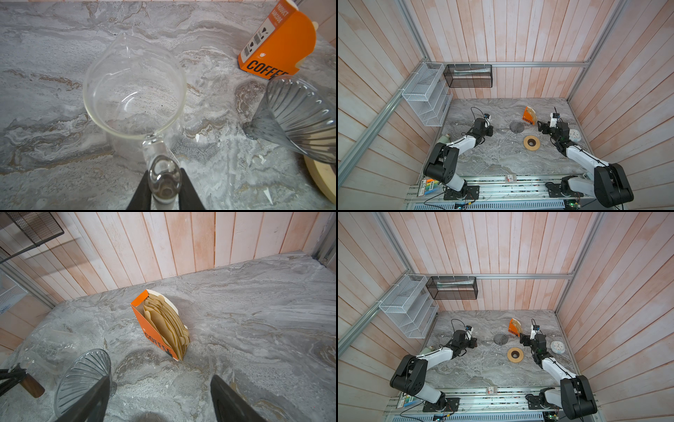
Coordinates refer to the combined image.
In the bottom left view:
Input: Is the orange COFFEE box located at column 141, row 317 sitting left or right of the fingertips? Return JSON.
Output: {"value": "left"}
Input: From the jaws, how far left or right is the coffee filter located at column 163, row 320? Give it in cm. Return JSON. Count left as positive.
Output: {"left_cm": -1.0}
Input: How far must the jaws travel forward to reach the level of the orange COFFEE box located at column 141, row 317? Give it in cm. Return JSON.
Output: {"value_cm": 15.2}
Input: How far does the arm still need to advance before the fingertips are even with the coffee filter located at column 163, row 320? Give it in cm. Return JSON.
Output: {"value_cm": 14.8}
